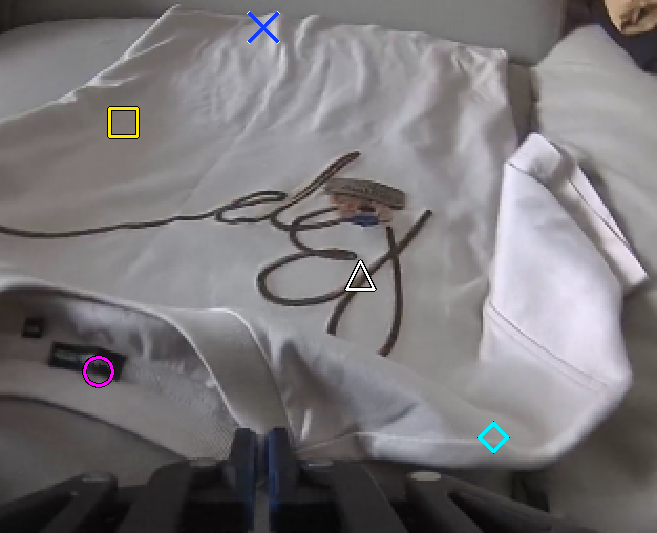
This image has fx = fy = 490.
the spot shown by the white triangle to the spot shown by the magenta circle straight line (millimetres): 136
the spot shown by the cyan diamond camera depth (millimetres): 151
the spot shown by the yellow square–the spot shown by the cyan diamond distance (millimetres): 362
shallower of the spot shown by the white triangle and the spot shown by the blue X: spot shown by the white triangle
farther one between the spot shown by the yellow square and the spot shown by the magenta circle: spot shown by the yellow square
